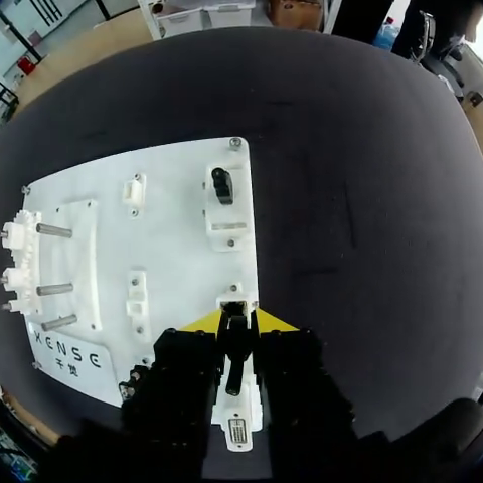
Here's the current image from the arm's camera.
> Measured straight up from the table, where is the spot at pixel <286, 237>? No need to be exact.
Around 0 inches
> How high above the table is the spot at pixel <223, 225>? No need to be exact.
Around 1 inch
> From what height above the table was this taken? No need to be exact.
Around 6 inches
